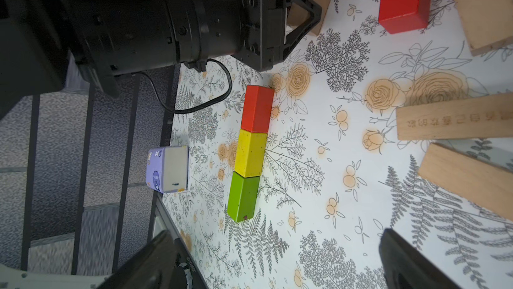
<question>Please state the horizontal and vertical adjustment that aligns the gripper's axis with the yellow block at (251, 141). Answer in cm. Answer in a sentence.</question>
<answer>The alignment correction needed for the yellow block at (251, 141) in the gripper's own frame is 3.3 centimetres to the left and 6.6 centimetres down.</answer>
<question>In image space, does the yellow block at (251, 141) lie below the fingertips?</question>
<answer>No.</answer>
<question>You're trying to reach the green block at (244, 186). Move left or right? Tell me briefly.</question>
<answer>Going by the photo, left.</answer>
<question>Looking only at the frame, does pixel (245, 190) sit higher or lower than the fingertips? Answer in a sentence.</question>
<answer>In the frame, pixel (245, 190) appears higher than the fingertips.</answer>
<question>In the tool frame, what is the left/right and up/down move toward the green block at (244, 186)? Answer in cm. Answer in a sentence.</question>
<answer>To center the green block at (244, 186) on the tool axis, the gripper moves 4.3 centimetres to the left and 12.2 centimetres down.</answer>
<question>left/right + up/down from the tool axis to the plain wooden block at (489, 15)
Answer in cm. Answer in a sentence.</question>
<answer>That's 13.5 centimetres to the right and 8.4 centimetres up.</answer>
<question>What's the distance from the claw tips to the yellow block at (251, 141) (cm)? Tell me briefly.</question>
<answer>19.9 centimetres in a straight line.</answer>
